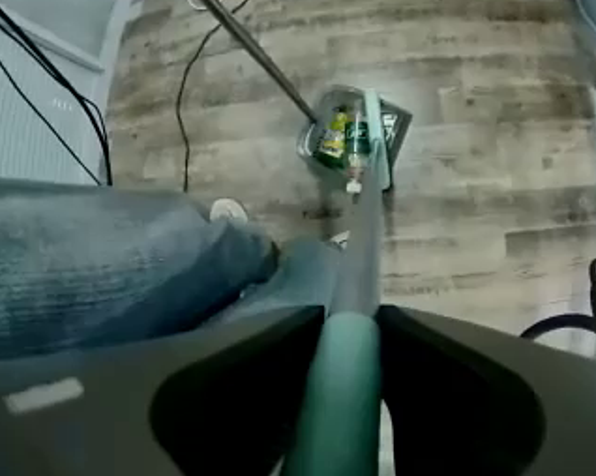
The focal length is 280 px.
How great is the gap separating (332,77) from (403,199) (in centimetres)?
39.5

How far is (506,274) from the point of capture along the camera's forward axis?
612 millimetres

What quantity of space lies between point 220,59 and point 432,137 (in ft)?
2.348

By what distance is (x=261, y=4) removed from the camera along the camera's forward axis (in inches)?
29.55

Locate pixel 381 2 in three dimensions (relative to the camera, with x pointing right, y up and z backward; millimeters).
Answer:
(224, 689, -628)

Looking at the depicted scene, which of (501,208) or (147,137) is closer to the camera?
(501,208)

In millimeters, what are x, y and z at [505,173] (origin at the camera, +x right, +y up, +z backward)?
(522, 146, -584)

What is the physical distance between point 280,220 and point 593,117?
945mm

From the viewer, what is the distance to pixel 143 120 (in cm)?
93.1

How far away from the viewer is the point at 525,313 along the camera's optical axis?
605 millimetres

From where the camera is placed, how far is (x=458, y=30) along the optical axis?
0.568 meters

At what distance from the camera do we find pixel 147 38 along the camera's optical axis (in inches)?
36.16

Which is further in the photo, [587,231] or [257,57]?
[587,231]

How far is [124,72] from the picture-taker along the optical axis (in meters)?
0.962

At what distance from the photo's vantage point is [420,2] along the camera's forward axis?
1.935ft

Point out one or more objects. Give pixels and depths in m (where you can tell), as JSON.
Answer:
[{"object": "thin rod", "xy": [233, 25], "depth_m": 0.303}, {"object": "green handle", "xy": [327, 433]}]

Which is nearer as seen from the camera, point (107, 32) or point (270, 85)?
point (270, 85)

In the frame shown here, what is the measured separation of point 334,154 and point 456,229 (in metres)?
0.369
